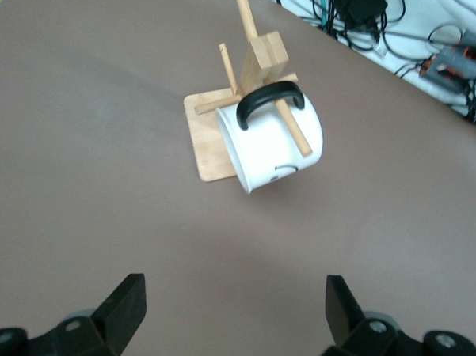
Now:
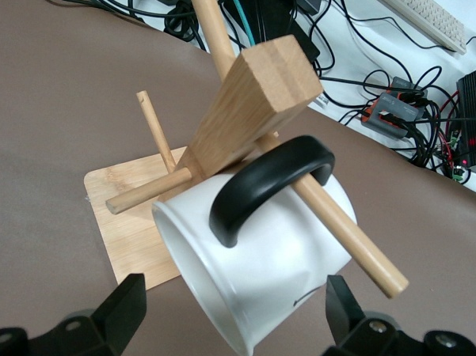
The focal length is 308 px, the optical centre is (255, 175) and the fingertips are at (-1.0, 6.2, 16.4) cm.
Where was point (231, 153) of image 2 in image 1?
[252, 86]
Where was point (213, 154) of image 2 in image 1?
[247, 87]
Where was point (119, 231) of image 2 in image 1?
[203, 138]
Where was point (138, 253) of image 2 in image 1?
[213, 154]
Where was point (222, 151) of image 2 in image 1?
[249, 85]
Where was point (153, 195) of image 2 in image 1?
[218, 107]
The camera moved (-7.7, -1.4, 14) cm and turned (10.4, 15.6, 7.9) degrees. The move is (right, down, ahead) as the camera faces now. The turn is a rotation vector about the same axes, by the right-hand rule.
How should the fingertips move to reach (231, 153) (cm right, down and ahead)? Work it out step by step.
In image 1: (252, 86)
Lens distortion: small
Without the rotation = (252, 86) rotated by (-10.4, -15.6, -7.9) degrees = (159, 149)
Parallax in x = 159 - 231 = -72 px
Pixels from centre = 159 - 255 = -96 px
Depth = (focal length × move right - pixels from centre × move ahead) / parallax = (308 × (-7.7) - (-96) × 14) / (-72) = (-2371.6 - (-1344)) / (-72) = -1027.6 / (-72) = 14.3 cm
Right of the camera = (x - centre x) × depth / focal length = (231 - 255) × 14.3 / 308 = -1.1 cm
Down from the camera = (y - centre y) × depth / focal length = (153 - 175) × 14.3 / 308 = -1.0 cm
Offset = (right, down, depth) - fingertips = (-1.1, -1.0, 14.3) - (-1.0, 6.2, 16.4) = (-0.1, -7.2, -2.1) cm
Between the fingers? no
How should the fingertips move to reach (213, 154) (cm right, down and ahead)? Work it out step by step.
In image 1: (247, 87)
Lens distortion: small
Without the rotation = (247, 87) rotated by (-10.4, -15.6, -7.9) degrees = (154, 150)
Parallax in x = 154 - 213 = -59 px
Pixels from centre = 154 - 255 = -101 px
Depth = (focal length × move right - pixels from centre × move ahead) / parallax = (308 × (-7.7) - (-101) × 14) / (-59) = (-2371.6 - (-1414)) / (-59) = -957.6 / (-59) = 16.2 cm
Right of the camera = (x - centre x) × depth / focal length = (213 - 255) × 16.2 / 308 = -2.2 cm
Down from the camera = (y - centre y) × depth / focal length = (154 - 175) × 16.2 / 308 = -1.1 cm
Offset = (right, down, depth) - fingertips = (-2.2, -1.1, 16.2) - (-1.0, 6.2, 16.4) = (-1.2, -7.3, -0.2) cm
Between the fingers? no
